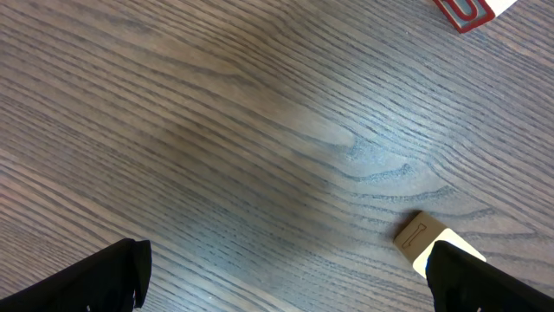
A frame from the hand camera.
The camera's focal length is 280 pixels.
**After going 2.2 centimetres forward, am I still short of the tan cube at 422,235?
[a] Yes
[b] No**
[a]

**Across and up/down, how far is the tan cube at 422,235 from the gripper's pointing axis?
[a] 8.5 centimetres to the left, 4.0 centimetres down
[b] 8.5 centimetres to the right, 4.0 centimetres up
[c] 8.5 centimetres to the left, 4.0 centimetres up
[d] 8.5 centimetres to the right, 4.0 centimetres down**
[d]

